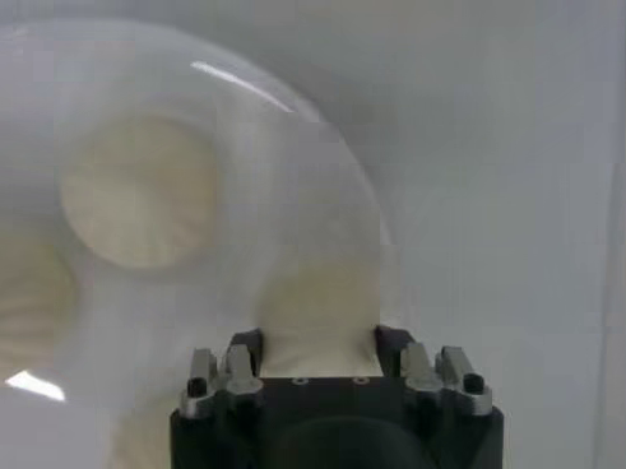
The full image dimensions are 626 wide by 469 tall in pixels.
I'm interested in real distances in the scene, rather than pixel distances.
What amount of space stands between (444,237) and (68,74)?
0.830 feet

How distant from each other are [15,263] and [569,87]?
39.7cm

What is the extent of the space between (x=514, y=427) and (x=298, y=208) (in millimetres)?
237

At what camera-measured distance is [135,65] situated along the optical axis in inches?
9.33

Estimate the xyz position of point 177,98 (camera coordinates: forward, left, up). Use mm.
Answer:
(240, 78, 78)

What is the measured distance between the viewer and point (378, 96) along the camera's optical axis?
274 millimetres

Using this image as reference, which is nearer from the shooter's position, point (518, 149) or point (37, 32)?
point (37, 32)

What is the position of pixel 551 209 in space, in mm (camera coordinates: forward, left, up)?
(324, -181, 19)

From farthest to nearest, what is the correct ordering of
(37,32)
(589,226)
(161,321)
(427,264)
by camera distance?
(589,226)
(427,264)
(161,321)
(37,32)

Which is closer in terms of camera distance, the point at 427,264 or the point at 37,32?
the point at 37,32

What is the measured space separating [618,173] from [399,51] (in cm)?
21.5

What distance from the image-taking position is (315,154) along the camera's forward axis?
0.255 metres

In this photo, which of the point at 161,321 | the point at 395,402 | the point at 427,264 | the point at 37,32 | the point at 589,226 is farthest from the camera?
the point at 589,226

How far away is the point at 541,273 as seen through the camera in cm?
32.2

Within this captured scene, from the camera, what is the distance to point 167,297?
0.244 m

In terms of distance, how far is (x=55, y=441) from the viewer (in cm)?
23.1

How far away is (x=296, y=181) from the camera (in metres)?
0.252

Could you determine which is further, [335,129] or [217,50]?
[335,129]

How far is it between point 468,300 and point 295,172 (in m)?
0.155

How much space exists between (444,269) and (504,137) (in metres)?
0.107

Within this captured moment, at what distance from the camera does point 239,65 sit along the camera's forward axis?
24.6cm

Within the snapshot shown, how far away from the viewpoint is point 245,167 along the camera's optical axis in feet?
0.809

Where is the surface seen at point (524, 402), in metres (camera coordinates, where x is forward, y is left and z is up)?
(0.319, -0.161, -0.128)
